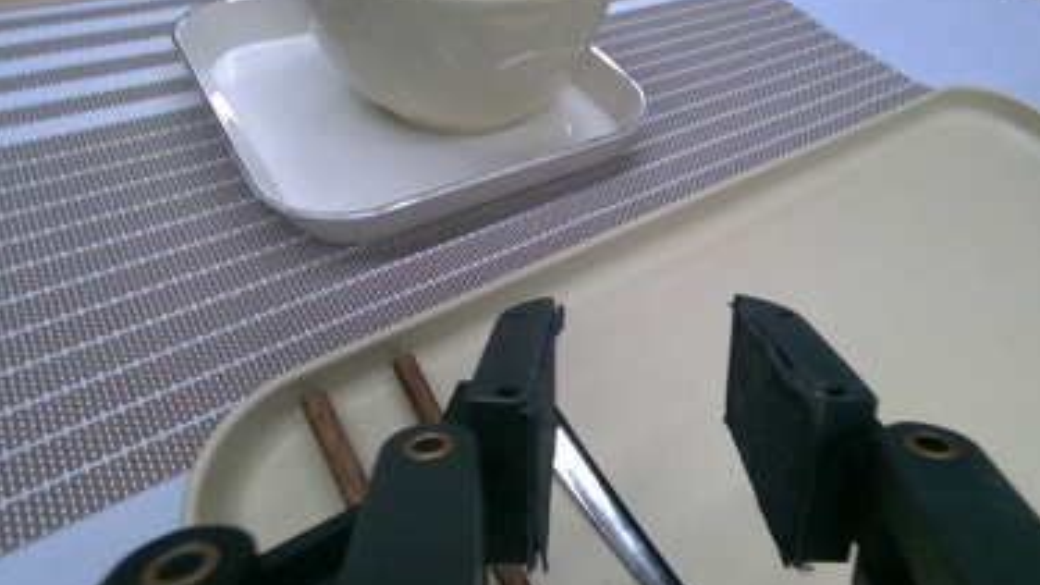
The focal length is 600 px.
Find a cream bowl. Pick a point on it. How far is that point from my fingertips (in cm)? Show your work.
Where the fingertips would meet: pixel (635, 353), depth ≈ 11.4 cm
Cream bowl: pixel (458, 51), depth ≈ 18.7 cm
Forward = object depth − fingertip depth = 18.7 − 11.4 = 7.3 cm
Right of the fingertips ≈ -4.9 cm
Down from the fingertips ≈ -8.9 cm
Total distance = √(forward² + right² + down²) = √(7.3² + (-4.9)² + (-8.9)²) = 12.5 cm
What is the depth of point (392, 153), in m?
0.225
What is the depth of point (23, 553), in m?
0.128
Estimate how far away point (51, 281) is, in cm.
17.2
